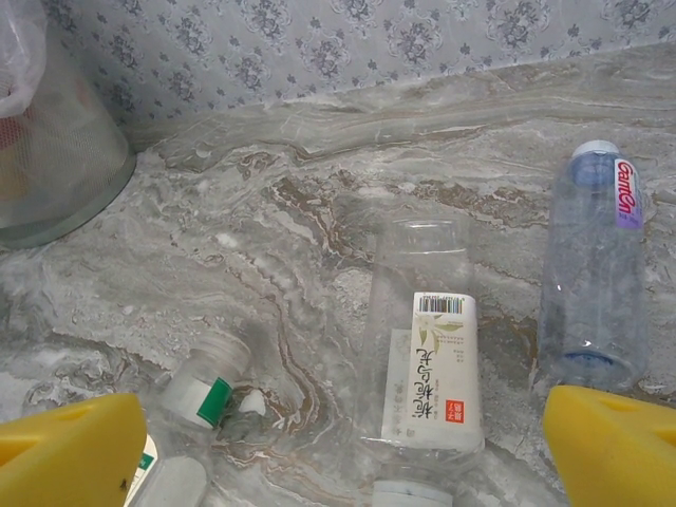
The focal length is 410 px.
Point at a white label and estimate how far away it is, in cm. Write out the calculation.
Location: (433, 401)
Edges: (431, 446), (440, 292)
Apparent size = sqrt((440 - 431)**2 + (446 - 292)**2) = 154 px
Physical size ~ 8.7 cm
Distance from the camera = focal length * physical size / apparent size = 410 * 8.7 / 154 = 23.2 cm
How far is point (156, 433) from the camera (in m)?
0.30
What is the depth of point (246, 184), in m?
0.47
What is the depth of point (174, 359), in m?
0.34
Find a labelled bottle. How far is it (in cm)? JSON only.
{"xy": [593, 338], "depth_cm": 21.0}
